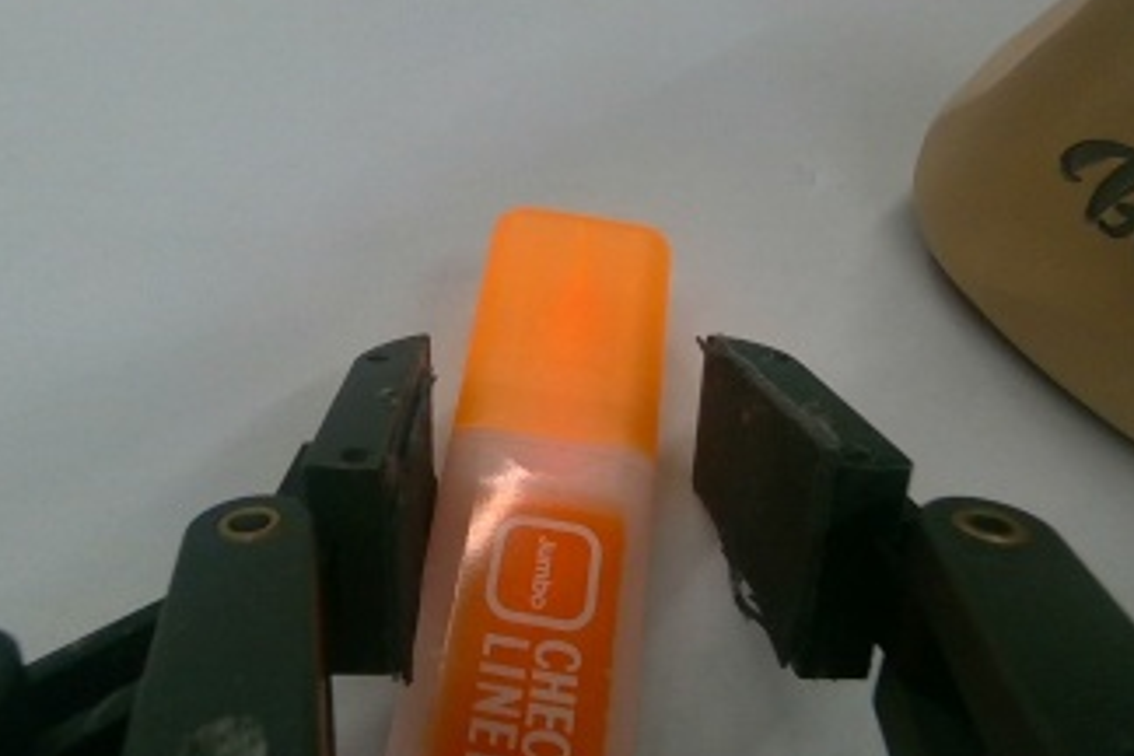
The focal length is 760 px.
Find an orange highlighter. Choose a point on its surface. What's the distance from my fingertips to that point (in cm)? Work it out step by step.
Where the fingertips would meet: at (557, 402), depth ~ 11.2 cm
Orange highlighter: at (512, 726), depth ~ 7.7 cm
Forward = object depth - fingertip depth = 7.7 - 11.2 = -3.5 cm
Right of the fingertips ~ -0.8 cm
Down from the fingertips ~ 3.2 cm
Total distance = sqrt(forward**2 + right**2 + down**2) = sqrt((-3.5)**2 + (-0.8)**2 + 3.2**2) = 4.8 cm
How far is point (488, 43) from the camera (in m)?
0.16
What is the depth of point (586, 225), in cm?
10.8
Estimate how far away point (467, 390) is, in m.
0.10
